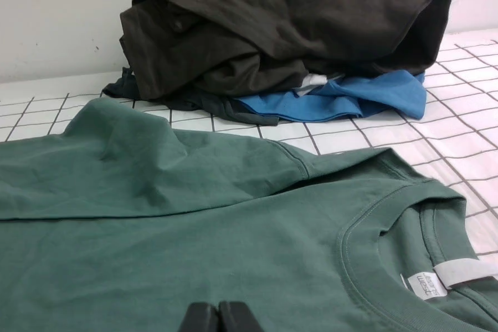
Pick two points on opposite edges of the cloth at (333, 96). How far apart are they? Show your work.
Real span ~ 19.5 cm
Endpoints: (238, 99), (426, 94)
Apparent span = sqrt((426 - 238)**2 + (99 - 94)**2) = 188 px
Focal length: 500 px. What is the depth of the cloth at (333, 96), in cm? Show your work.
Depth = focal length * real span / apparent span = 500 * 19.5 / 188 = 51.9 cm
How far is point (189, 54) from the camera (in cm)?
57.8
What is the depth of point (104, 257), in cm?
37.6
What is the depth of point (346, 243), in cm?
35.4
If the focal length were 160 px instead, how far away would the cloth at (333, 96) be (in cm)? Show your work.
Depth = focal length * real span / apparent span = 160 * 19.5 / 188 = 16.6 cm
